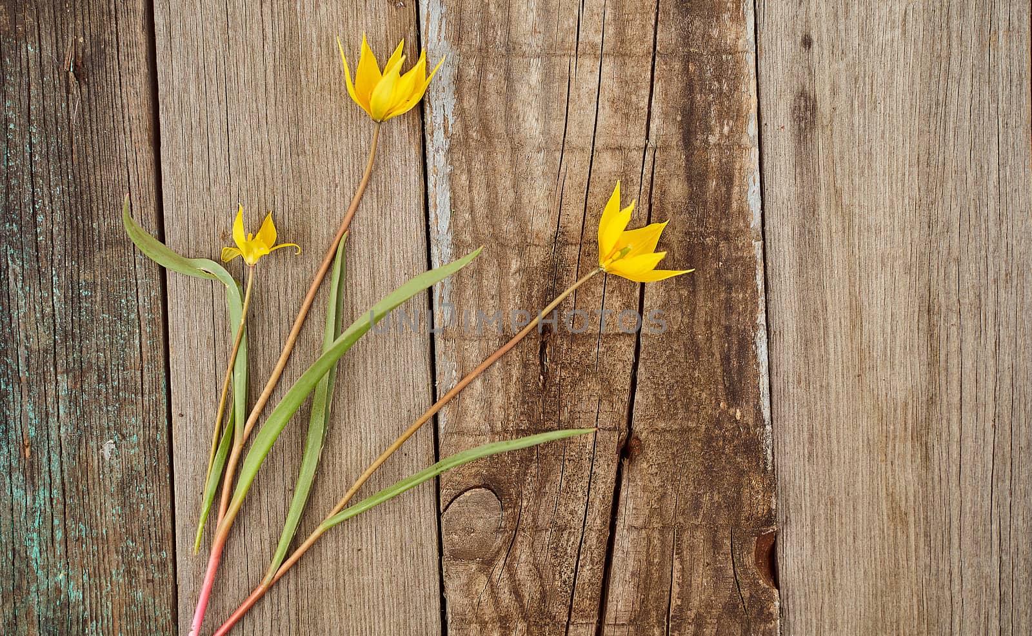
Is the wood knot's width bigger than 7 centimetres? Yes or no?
No.
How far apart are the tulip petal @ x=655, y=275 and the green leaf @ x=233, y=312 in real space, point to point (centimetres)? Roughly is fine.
Around 17 centimetres.
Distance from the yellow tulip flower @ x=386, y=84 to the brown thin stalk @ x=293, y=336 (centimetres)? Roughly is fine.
Around 11 centimetres.
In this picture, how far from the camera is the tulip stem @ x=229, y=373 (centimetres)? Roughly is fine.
Around 30 centimetres.
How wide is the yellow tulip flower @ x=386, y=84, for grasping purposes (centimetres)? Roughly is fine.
Around 3 centimetres.
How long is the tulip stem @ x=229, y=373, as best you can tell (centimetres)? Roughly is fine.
Around 10 centimetres.
